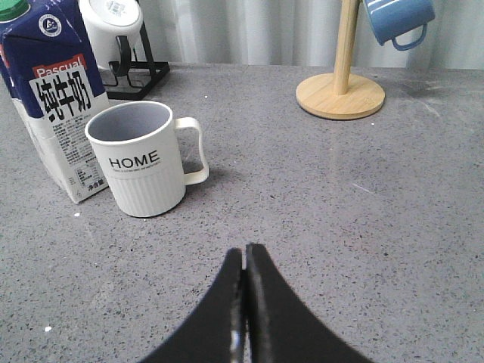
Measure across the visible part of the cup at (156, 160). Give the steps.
Physical span ≈ 11.6 cm
Edges: (130, 102), (176, 204)
Span in pixels = √((176 − 130)² + (204 − 102)²) = 112 px
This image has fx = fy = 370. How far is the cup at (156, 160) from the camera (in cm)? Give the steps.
Depth = focal length × physical span ÷ span in pixels = 370 × 11.6 ÷ 112 = 38.3 cm
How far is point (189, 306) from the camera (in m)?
0.299
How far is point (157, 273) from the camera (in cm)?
32.8
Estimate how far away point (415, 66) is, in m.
0.647
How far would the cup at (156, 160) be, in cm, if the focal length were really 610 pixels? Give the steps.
Depth = focal length × physical span ÷ span in pixels = 610 × 11.6 ÷ 112 = 63.2 cm
